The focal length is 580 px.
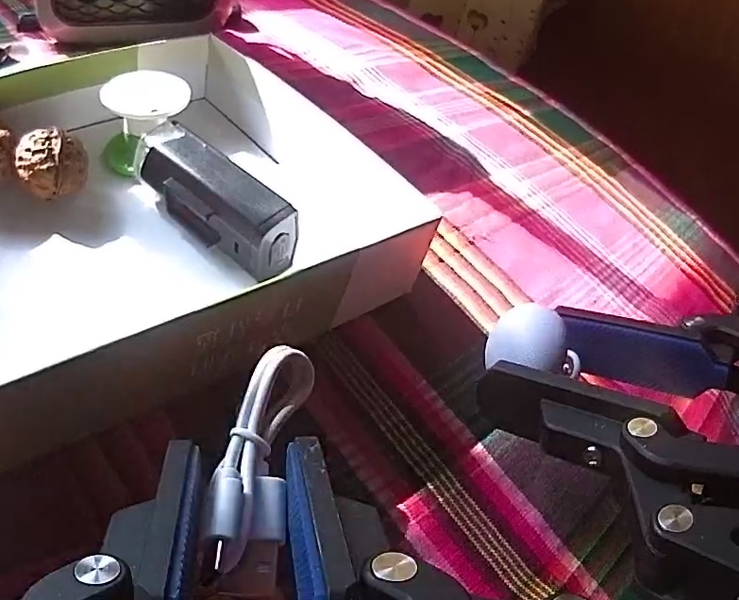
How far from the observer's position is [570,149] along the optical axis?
1.089 ft

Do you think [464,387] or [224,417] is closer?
[224,417]

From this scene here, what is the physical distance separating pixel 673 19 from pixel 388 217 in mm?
889

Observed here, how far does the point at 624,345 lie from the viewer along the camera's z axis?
15.6 centimetres

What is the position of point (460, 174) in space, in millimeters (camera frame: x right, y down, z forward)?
(45, -60, 275)

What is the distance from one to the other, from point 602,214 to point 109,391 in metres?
0.257

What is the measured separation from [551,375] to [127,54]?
20.7 cm

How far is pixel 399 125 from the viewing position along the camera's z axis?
0.960 feet

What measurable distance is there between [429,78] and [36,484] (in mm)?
315

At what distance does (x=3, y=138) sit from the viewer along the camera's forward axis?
0.578 ft

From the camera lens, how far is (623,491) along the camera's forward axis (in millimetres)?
112

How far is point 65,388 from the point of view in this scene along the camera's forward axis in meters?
0.115

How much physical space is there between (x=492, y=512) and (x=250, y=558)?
8.2cm

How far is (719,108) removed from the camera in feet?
2.598

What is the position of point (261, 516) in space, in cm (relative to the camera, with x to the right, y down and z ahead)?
(-2.0, 4.2, 10.6)

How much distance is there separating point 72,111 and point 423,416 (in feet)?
0.617

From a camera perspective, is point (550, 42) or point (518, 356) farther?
point (550, 42)

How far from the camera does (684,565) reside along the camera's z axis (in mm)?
83

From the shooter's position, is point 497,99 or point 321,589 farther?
point 497,99

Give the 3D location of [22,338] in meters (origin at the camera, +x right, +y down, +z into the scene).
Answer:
(-0.102, 0.011, 0.150)

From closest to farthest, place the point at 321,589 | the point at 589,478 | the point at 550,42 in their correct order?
the point at 321,589 → the point at 589,478 → the point at 550,42

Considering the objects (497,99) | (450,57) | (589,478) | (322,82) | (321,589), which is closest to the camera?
(321,589)

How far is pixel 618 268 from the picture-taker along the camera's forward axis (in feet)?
0.858
